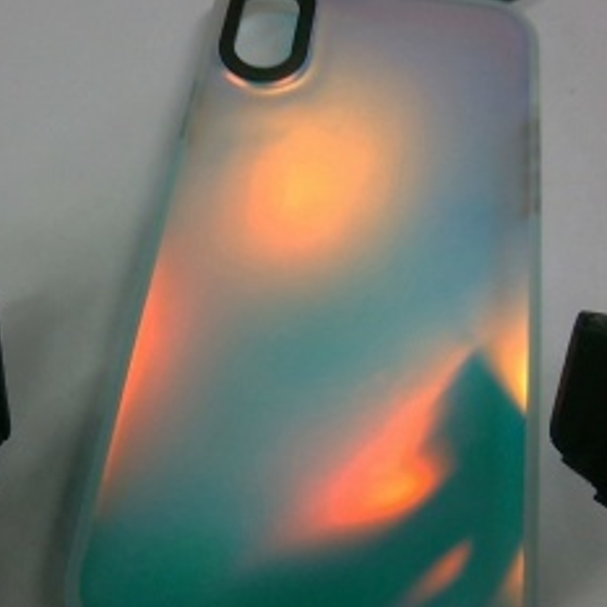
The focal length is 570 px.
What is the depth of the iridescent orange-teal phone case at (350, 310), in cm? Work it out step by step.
Physical size ≈ 8.3 cm
Endpoints: (124, 308), (539, 313)
Apparent size = √((539 - 124)² + (313 - 308)²) = 415 px
Distance = focal length · physical size / apparent size = 570 · 8.3 / 415 = 11.4 cm
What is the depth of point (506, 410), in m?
0.11
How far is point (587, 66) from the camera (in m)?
0.13
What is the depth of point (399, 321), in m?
0.11
